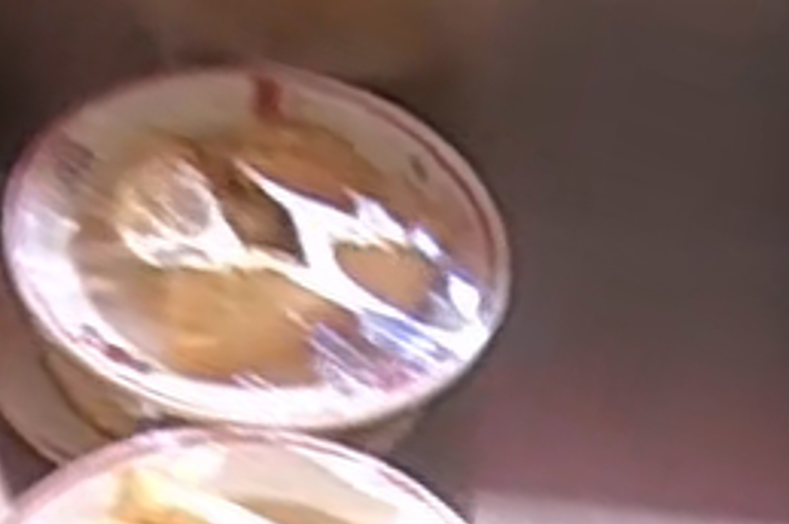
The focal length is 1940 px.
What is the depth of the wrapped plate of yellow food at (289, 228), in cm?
60.3
